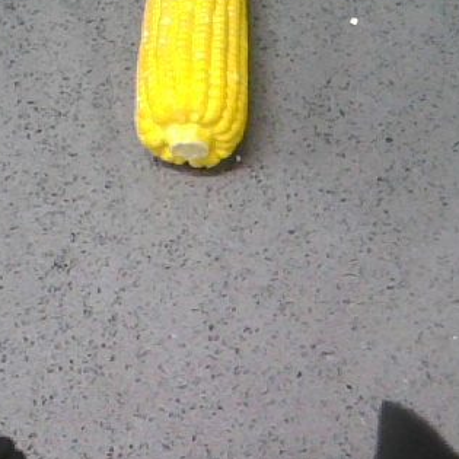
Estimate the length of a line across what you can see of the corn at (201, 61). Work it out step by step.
Actual size ≈ 4.9 cm
Edge pixels: (139, 61), (246, 61)
Apparent size = 246 - 139 = 107 px
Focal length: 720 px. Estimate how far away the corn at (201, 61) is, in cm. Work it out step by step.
Distance = focal length · actual size / apparent size = 720 · 4.9 / 107 = 33.0 cm
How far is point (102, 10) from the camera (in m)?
0.389
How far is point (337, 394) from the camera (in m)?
0.289
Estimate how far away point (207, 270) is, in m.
0.315
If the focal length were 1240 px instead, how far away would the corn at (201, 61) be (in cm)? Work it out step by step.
Distance = focal length · actual size / apparent size = 1240 · 4.9 / 107 = 56.8 cm
